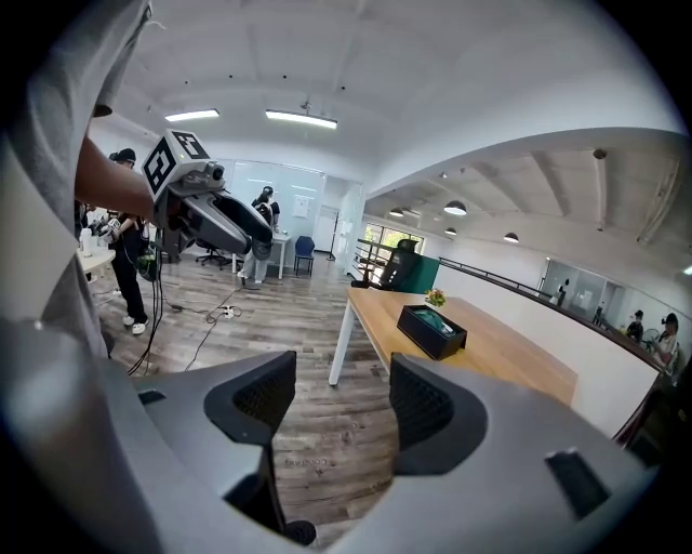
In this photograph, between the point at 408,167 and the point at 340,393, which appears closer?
the point at 340,393

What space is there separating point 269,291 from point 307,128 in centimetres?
385.7

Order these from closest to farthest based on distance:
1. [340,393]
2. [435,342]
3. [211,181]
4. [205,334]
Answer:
[211,181] → [435,342] → [340,393] → [205,334]

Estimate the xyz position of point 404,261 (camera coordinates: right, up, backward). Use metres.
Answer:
(0.750, 0.164, -2.029)

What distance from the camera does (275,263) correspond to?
3575 millimetres

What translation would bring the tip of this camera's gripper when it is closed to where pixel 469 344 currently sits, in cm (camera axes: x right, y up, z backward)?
(51.6, -24.0, -44.2)

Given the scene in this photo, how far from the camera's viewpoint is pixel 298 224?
3.731 meters

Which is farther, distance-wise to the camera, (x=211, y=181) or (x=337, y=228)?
(x=337, y=228)

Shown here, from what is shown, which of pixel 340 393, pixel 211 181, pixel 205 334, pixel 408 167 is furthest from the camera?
pixel 408 167

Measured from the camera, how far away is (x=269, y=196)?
7.400 feet

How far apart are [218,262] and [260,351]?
2966mm

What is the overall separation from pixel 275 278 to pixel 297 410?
8.183 ft

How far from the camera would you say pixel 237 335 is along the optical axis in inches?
51.68

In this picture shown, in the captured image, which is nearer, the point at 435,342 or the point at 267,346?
the point at 435,342

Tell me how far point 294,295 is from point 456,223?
315.44 inches

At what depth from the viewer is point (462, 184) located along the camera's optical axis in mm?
4157

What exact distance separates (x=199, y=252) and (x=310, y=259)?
9.099 ft

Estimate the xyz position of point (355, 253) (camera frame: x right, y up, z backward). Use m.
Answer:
(0.230, 0.565, -4.493)

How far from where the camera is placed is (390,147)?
2.926 meters

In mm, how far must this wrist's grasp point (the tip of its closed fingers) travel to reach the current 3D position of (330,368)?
1365

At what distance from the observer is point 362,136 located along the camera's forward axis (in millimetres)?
3356

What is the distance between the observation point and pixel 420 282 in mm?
1811

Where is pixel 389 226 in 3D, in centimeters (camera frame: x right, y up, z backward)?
(175.9, 194.4, -641.0)

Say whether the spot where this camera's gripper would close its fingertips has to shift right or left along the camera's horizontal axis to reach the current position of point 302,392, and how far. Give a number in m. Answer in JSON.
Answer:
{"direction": "left", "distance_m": 0.307}

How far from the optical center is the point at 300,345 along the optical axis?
1.433 metres

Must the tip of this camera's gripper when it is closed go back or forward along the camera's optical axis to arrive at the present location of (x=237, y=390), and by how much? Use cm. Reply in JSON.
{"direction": "back", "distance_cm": 5.6}

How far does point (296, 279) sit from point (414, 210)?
5771 millimetres
